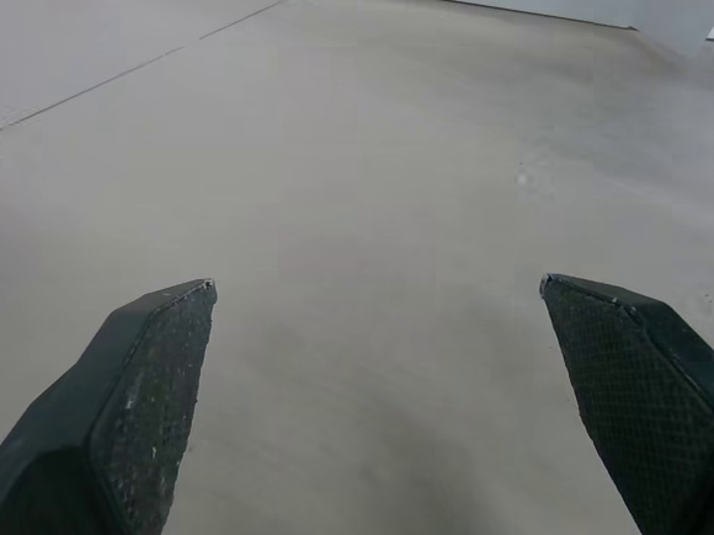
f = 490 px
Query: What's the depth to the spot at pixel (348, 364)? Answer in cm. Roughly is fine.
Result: 14 centimeters.
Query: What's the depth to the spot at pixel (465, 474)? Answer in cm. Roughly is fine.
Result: 11 centimeters.
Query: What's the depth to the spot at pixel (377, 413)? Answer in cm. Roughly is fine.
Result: 13 centimeters.
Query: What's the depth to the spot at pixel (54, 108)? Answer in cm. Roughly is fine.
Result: 24 centimeters.
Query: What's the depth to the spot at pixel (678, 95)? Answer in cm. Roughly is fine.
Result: 27 centimeters.
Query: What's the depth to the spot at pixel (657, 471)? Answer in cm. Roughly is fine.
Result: 7 centimeters.
